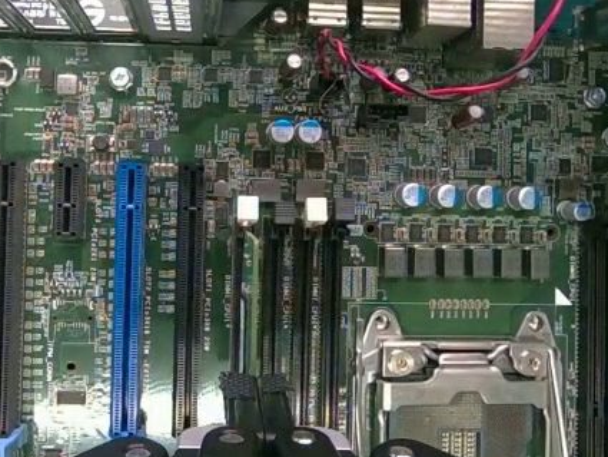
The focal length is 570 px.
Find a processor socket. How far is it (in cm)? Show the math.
Location: (481, 400)
Opposite edges: (354, 404), (563, 408)
Size in the image = √((563 - 354)² + (408 - 404)²) = 209 px
True size ≈ 7.4 cm
Distance from the camera = focal length · true size / size in the image = 570 · 7.4 / 209 = 20.2 cm
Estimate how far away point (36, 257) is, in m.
0.194
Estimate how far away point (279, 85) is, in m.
0.200
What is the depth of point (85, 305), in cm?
19.4
